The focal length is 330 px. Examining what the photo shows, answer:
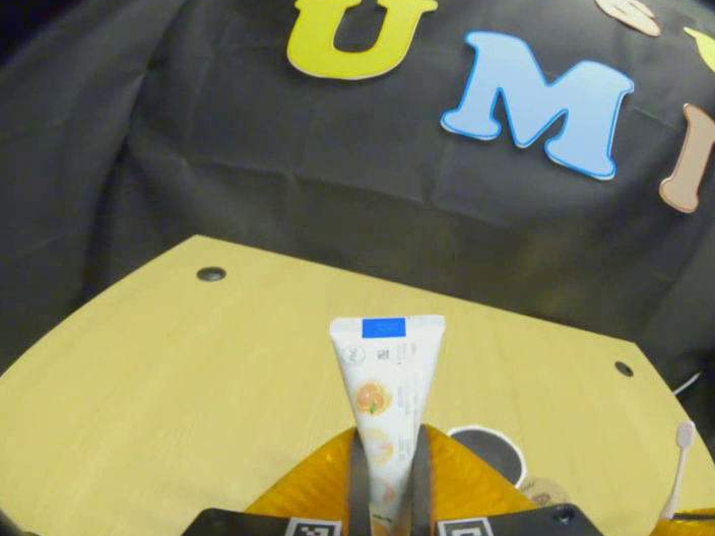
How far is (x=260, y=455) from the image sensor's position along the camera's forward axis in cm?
27.3

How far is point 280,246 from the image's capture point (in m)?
0.742

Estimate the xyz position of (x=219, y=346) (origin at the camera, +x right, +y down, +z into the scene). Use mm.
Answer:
(-199, 122, 423)

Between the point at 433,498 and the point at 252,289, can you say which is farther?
the point at 252,289

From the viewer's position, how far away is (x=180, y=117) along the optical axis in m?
0.678

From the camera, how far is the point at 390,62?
51.8cm

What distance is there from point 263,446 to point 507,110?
0.730 m

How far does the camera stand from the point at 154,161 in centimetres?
74.8

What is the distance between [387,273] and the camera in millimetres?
712

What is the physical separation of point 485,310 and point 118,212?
1144mm

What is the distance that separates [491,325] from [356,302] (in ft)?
0.939

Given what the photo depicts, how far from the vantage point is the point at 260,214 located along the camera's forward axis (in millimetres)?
726

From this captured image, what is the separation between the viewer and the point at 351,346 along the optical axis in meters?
0.094

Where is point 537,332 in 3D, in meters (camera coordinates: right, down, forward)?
(0.402, 0.157, 0.633)

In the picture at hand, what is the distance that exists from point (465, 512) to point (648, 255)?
0.802 meters

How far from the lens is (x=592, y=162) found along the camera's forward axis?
51.1cm

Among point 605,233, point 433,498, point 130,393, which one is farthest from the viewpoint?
point 605,233

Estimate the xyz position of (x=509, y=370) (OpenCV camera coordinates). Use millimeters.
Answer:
(258, 195, 485)

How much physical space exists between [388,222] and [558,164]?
0.385 meters

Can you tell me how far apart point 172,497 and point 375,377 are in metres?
0.291

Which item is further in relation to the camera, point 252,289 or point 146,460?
point 252,289

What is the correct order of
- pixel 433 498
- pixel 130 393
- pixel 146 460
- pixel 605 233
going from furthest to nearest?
pixel 605 233 → pixel 130 393 → pixel 146 460 → pixel 433 498
